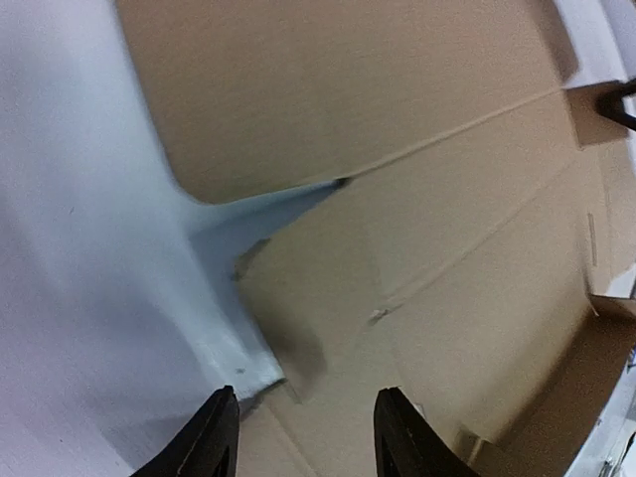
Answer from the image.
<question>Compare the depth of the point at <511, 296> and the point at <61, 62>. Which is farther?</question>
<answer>The point at <511, 296></answer>
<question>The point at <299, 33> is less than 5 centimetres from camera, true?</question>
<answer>Nope</answer>
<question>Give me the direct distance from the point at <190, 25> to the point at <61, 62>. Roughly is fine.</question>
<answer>5 centimetres</answer>
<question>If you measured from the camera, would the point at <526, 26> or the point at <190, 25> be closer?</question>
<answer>The point at <190, 25></answer>
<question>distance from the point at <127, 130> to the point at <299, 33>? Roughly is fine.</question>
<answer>8 centimetres</answer>
